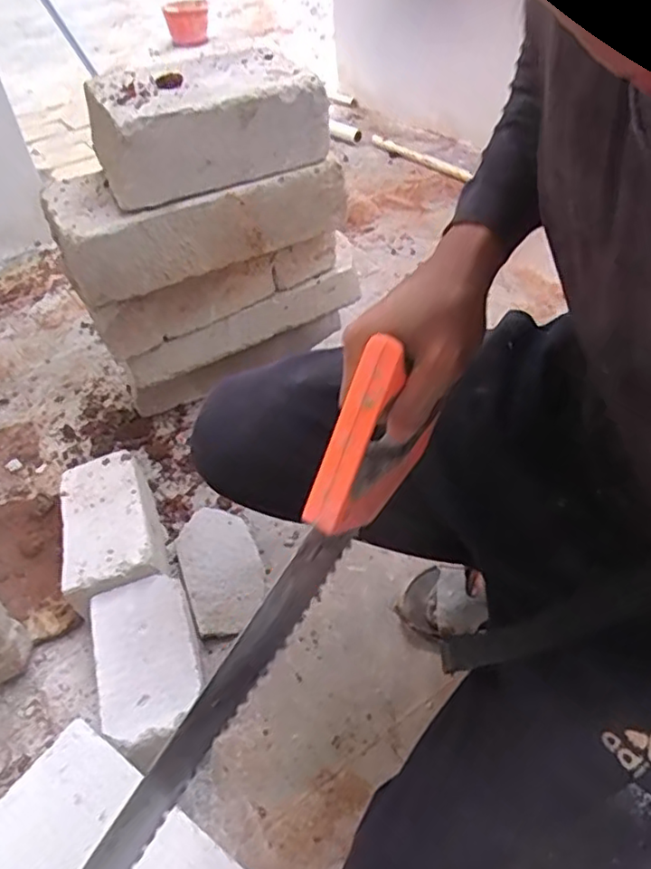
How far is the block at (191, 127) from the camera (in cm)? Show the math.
Opposite edges: (94, 150), (326, 89)
True size: about 31.2 cm
Size in pixels = sqrt((326 - 94)^2 + (150 - 89)^2) = 240 px
Focal length: about 630 px
Distance from the camera = focal length * true size / size in pixels = 630 * 31.2 / 240 = 81.9 cm
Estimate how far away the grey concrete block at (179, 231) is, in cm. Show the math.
Opposite edges: (56, 244), (342, 171)
True size: about 41.1 cm
Size in pixels = sqrt((342 - 56)^2 + (244 - 171)^2) = 295 px
Distance from the camera = focal length * true size / size in pixels = 630 * 41.1 / 295 = 87.8 cm
